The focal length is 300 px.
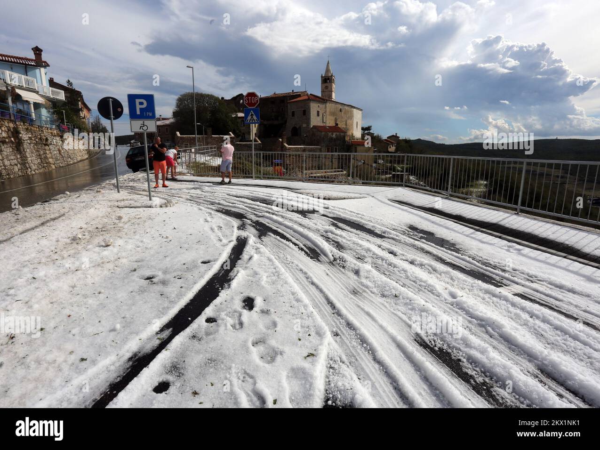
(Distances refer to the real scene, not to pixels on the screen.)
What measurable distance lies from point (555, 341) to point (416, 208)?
5.82 meters

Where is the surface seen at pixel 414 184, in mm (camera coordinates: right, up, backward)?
(4507, 1609, -11894)

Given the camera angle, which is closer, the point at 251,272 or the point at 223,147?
the point at 251,272

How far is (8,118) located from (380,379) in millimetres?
28569

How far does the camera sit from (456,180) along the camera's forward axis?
9483 mm

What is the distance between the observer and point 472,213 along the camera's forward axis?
7702 mm

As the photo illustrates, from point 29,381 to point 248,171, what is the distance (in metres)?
21.4

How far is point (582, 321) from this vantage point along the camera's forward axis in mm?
3189

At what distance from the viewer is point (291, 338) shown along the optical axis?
2.87 metres

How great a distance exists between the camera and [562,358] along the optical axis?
8.70ft

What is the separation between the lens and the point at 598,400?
2.24m

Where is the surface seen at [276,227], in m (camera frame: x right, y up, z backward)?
(-0.53, -0.05, -6.59)

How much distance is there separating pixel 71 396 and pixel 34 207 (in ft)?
28.0

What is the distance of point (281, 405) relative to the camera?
213 centimetres

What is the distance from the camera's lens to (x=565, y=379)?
7.96ft

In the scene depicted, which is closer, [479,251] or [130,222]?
[479,251]

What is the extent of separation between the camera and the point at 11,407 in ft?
6.98

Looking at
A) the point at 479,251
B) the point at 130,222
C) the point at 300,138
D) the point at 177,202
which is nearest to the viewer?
the point at 479,251

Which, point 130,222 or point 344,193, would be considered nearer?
point 130,222

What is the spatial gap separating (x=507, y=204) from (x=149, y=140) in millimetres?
81157

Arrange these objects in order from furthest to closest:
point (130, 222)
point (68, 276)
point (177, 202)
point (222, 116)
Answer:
1. point (222, 116)
2. point (177, 202)
3. point (130, 222)
4. point (68, 276)

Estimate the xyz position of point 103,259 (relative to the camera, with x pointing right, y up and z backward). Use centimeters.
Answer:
(-311, -55, -472)

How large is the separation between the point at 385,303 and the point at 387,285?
1.45 ft
